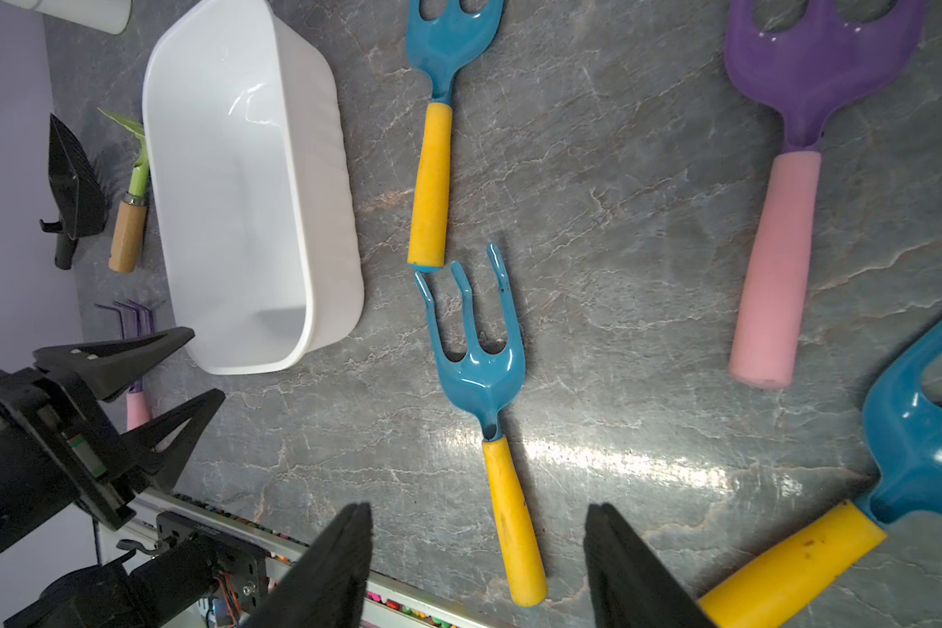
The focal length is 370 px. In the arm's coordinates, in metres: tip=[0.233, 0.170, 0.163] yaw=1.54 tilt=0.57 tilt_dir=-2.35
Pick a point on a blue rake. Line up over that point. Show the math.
Blue rake: pixel (478, 368)
Where the gripper would land: (579, 384)
Gap right in the picture ≈ -0.064 m
Gap up in the picture ≈ 0.005 m
Picture right, in the arm's axes = (cos(yaw), sin(yaw)) = (cos(1.54), sin(1.54)) = (0.031, 1.000)
Picture up, in the arm's axes = (-sin(yaw), cos(yaw)) = (-1.000, 0.031)
Move = gap right · picture right + gap up · picture up = -0.064 · (0.031, 1.000) + 0.005 · (-1.000, 0.031) = (-0.007, -0.064) m
New position = tip + move = (0.233, 0.170) + (-0.007, -0.064) = (0.226, 0.106) m
Length of the move = √((-0.007)² + (-0.064)²) = 0.064 m
Already lined up (within 0.02 m)? 0.064 ≥ 0.02, so no
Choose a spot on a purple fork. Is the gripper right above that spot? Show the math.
Purple fork: pixel (785, 236)
Where the gripper would land: (579, 384)
Gap right in the picture ≈ 0.094 m
Gap up in the picture ≈ 0.080 m
Picture right, in the arm's axes = (cos(yaw), sin(yaw)) = (cos(1.54), sin(1.54)) = (0.031, 1.000)
Picture up, in the arm's axes = (-sin(yaw), cos(yaw)) = (-1.000, 0.031)
Move = gap right · picture right + gap up · picture up = 0.094 · (0.031, 1.000) + 0.080 · (-1.000, 0.031) = (-0.077, 0.096) m
New position = tip + move = (0.233, 0.170) + (-0.077, 0.096) = (0.156, 0.266) m
Length of the move = √((-0.077)² + 0.096²) = 0.123 m
Lined up (within 0.02 m)? 0.123 ≥ 0.02, so no
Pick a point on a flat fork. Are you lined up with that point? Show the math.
Flat fork: pixel (432, 167)
Where the gripper would land: (579, 384)
Gap right in the picture ≈ -0.094 m
Gap up in the picture ≈ 0.129 m
Picture right, in the arm's axes = (cos(yaw), sin(yaw)) = (cos(1.54), sin(1.54)) = (0.031, 1.000)
Picture up, in the arm's axes = (-sin(yaw), cos(yaw)) = (-1.000, 0.031)
Move = gap right · picture right + gap up · picture up = -0.094 · (0.031, 1.000) + 0.129 · (-1.000, 0.031) = (-0.132, -0.090) m
New position = tip + move = (0.233, 0.170) + (-0.132, -0.090) = (0.101, 0.080) m
Length of the move = √((-0.132)² + (-0.090)²) = 0.160 m
Lined up (within 0.02 m)? 0.160 ≥ 0.02, so no
